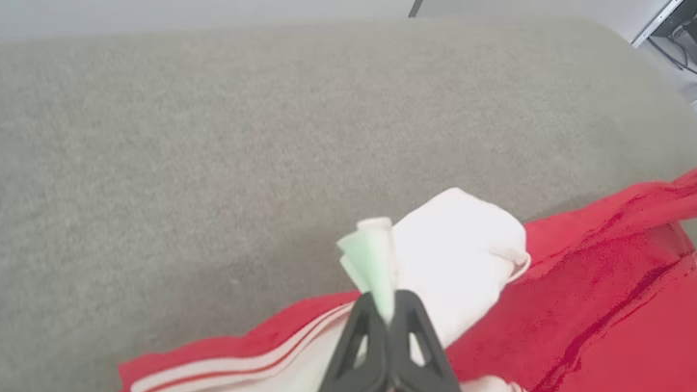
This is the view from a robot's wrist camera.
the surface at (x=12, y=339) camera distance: 0.21 metres
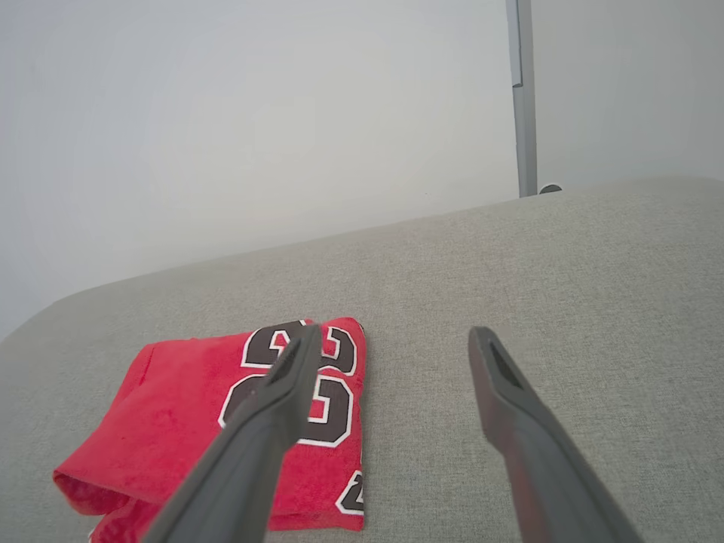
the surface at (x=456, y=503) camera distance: 0.21 metres
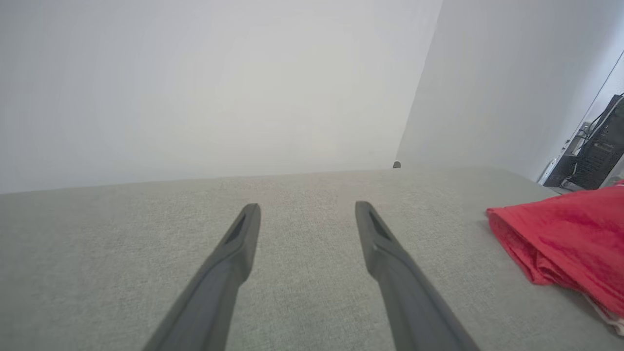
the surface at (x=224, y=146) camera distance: 0.55 metres
